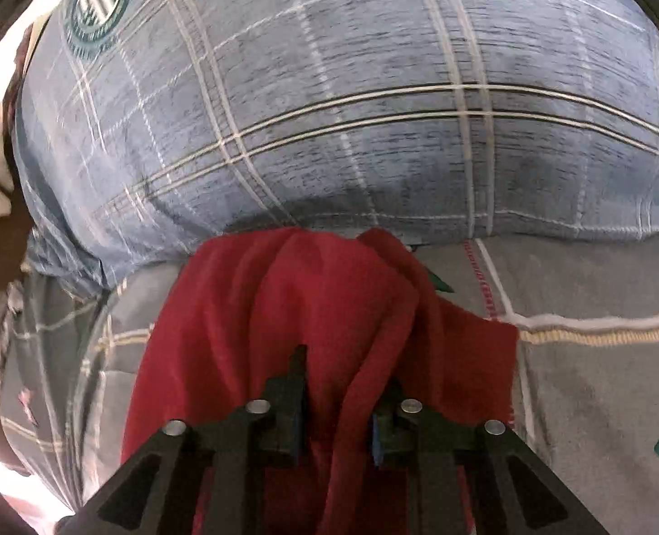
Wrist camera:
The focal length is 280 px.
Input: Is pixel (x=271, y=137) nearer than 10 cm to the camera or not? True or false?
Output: false
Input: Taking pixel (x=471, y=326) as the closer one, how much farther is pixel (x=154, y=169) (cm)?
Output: 9.3
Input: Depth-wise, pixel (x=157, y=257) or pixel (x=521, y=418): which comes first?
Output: pixel (x=521, y=418)
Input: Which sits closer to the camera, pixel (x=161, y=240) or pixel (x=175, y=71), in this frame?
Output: pixel (x=175, y=71)
